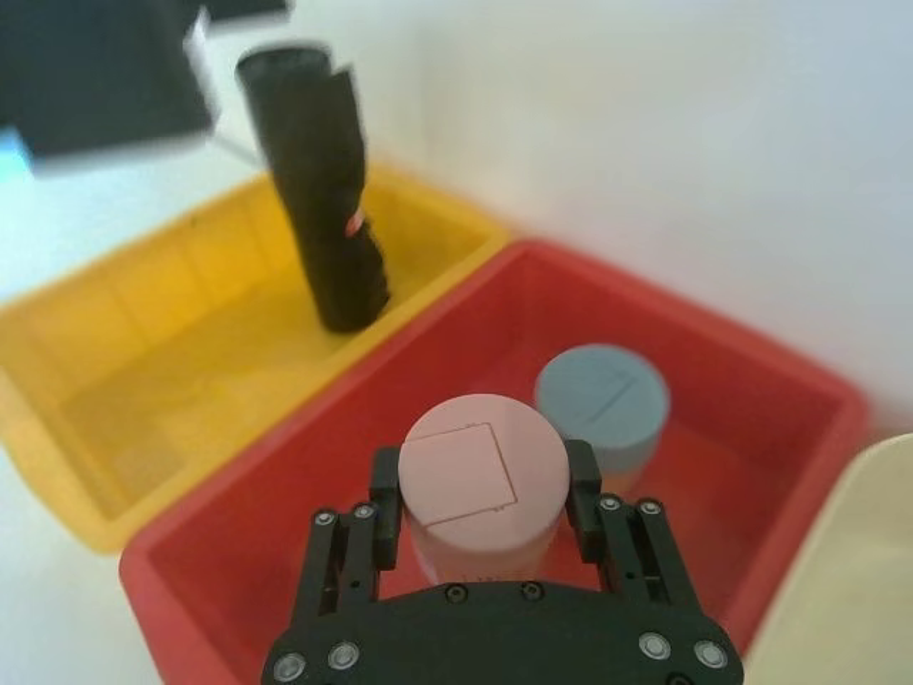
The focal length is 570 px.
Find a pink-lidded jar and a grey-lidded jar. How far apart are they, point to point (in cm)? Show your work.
Pink-lidded jar: at (465, 500), depth ~ 15.4 cm
Grey-lidded jar: at (601, 398), depth ~ 21.6 cm
Difference across the image ~ 5.7 cm
Depth difference = 21.6 - 15.4 = 6.2 cm
Total distance = sqrt(difference across the image**2 + depth difference**2) = sqrt(5.7**2 + 6.2**2) = 8.4 cm
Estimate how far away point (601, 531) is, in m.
0.144
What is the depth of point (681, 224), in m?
0.261
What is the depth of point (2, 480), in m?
0.306
